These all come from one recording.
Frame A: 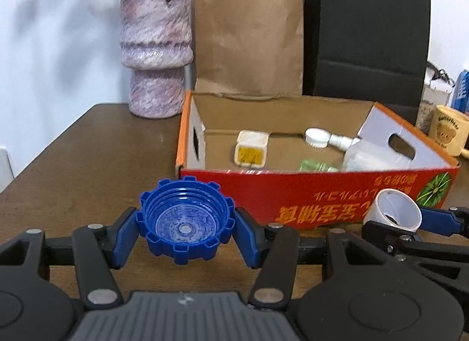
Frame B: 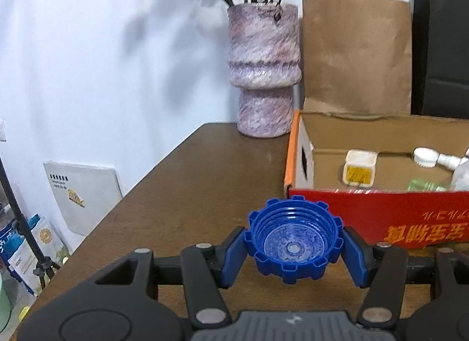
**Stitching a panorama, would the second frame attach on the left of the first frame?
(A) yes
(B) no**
(A)

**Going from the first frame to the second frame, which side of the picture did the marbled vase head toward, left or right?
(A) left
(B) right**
(B)

